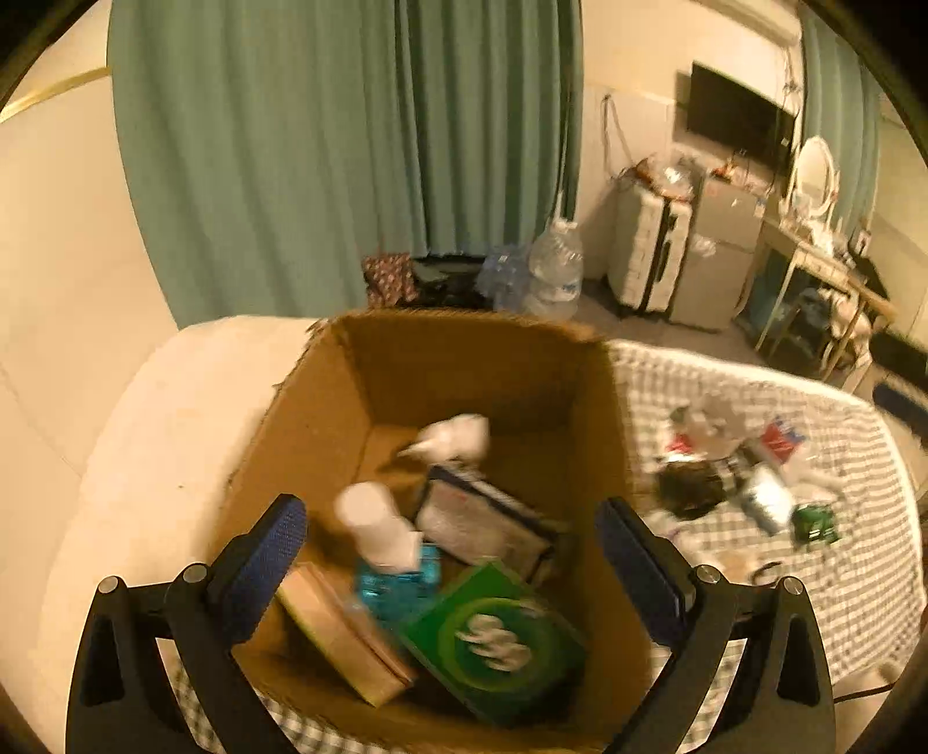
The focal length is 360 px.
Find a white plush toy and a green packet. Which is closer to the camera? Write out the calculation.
White plush toy: at (459, 435), depth ~ 30.6 cm
Green packet: at (493, 638), depth ~ 16.6 cm
Comparison: 16.6 < 30.6
Closer to the camera: green packet
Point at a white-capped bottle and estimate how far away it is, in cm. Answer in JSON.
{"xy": [377, 528], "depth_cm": 21.2}
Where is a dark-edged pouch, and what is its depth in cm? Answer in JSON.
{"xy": [482, 522], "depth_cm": 26.1}
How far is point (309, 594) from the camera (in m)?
0.186
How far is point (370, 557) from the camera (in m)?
0.235
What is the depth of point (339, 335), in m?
0.283
